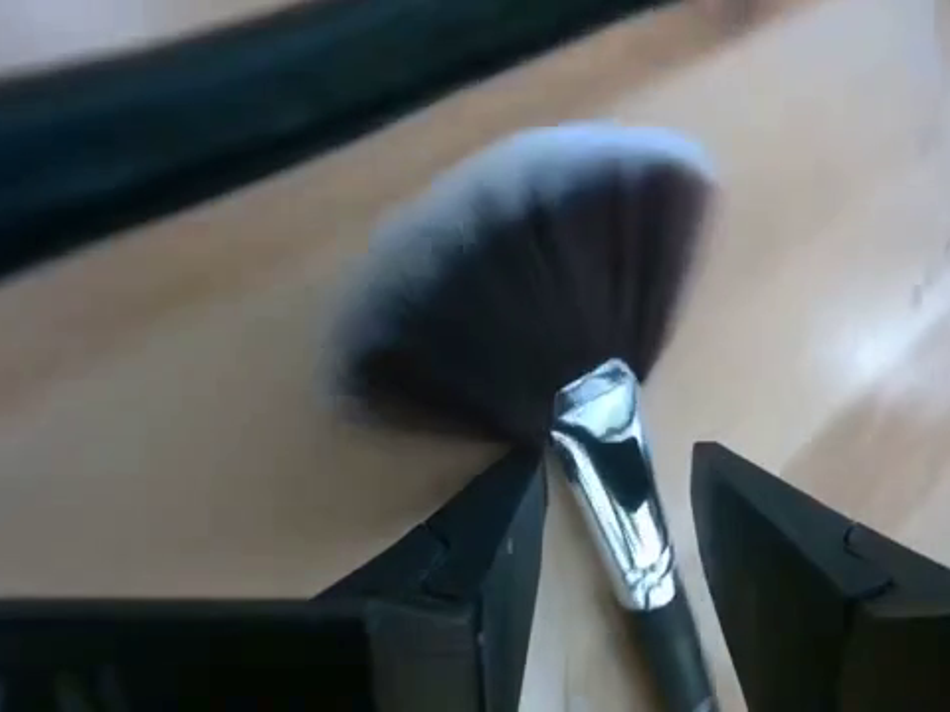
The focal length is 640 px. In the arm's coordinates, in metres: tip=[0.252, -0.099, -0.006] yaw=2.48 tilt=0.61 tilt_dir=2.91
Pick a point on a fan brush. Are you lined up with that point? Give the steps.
Fan brush: pixel (563, 356)
Going straight down, the gripper lands at: (605, 467)
Gap right in the picture ~ -0.003 m
Gap up in the picture ~ 0.019 m
Picture right, in the arm's axes = (cos(yaw), sin(yaw)) = (cos(2.48), sin(2.48)) = (-0.789, 0.614)
Picture up, in the arm's axes = (-sin(yaw), cos(yaw)) = (-0.614, -0.789)
Move = gap right * picture right + gap up * picture up = -0.003 * (-0.789, 0.614) + 0.019 * (-0.614, -0.789) = (-0.009, -0.017) m
Goal = tip + move = (0.252, -0.099) + (-0.009, -0.017) = (0.243, -0.116) m
Length of the move = sqrt((-0.009)**2 + (-0.017)**2) = 0.019 m
Lined up (within 0.02 m)? 0.019 < 0.02, so yes
